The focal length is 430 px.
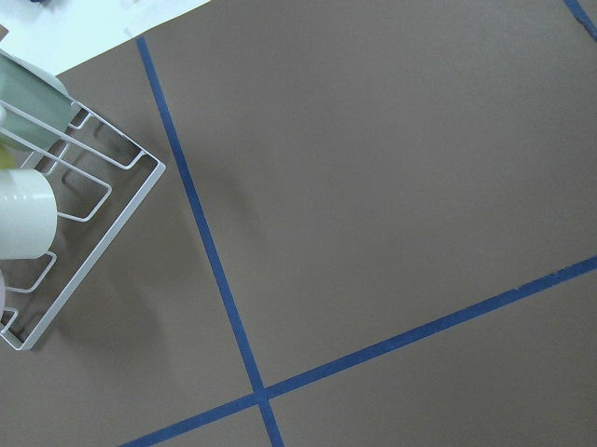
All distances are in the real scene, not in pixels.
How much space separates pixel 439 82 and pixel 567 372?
10.78 inches

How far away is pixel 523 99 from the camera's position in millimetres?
394

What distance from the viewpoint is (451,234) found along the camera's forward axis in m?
0.382

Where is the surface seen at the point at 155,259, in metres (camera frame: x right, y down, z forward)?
(-0.141, 0.033, 0.427)

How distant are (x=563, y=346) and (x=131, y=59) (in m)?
0.507

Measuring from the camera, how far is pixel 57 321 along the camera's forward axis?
43.2 centimetres

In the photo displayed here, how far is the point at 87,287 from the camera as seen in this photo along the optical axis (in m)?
0.434

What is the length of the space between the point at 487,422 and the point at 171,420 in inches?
10.69

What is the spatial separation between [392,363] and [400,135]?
0.678 ft

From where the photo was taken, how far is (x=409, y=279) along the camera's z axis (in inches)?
14.96

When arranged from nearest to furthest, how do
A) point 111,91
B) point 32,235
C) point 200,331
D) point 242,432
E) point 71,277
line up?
point 32,235
point 242,432
point 200,331
point 71,277
point 111,91

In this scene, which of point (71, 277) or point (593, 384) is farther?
point (71, 277)

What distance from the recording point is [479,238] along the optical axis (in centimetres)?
37.7

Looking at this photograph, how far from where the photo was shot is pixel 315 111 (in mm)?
428

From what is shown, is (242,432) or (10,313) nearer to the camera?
(242,432)

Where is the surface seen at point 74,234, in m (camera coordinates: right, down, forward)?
(-0.232, 0.008, 0.448)

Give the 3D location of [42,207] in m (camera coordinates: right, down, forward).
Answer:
(-0.201, -0.015, 0.339)

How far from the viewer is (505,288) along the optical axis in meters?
0.365

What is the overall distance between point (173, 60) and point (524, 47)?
13.86 inches

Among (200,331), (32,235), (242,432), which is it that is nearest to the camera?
(32,235)

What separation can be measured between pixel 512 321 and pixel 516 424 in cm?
8.0

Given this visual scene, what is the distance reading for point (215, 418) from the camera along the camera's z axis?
38.6 cm

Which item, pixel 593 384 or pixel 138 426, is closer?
pixel 593 384
